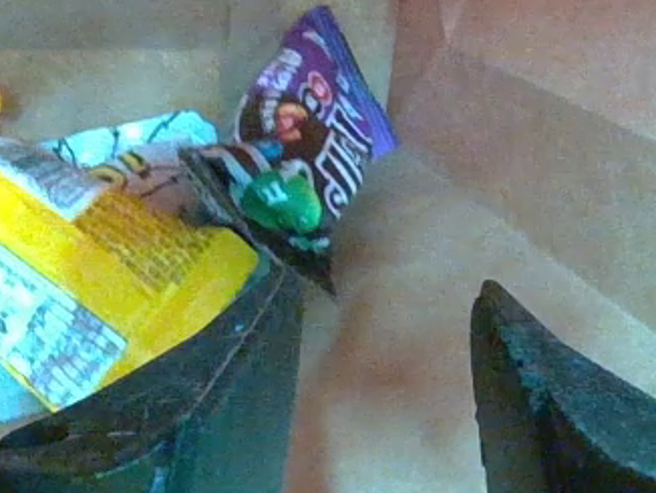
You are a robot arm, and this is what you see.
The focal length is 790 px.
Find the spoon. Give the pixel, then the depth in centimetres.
No spoon in view.
Can you see the yellow packet? Write 1 for yes and 0 for no.
1
